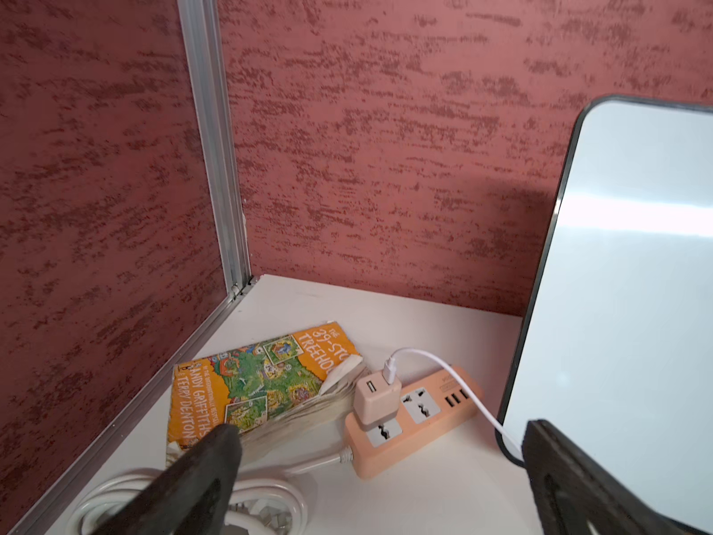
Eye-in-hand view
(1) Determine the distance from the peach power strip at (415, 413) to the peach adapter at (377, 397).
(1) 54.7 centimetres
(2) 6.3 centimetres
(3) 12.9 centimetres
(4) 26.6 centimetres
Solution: (2)
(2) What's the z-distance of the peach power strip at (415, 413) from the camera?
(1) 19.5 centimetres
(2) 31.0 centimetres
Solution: (2)
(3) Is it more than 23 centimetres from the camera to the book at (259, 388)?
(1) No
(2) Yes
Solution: (2)
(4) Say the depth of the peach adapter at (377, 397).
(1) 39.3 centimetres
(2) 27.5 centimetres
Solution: (2)
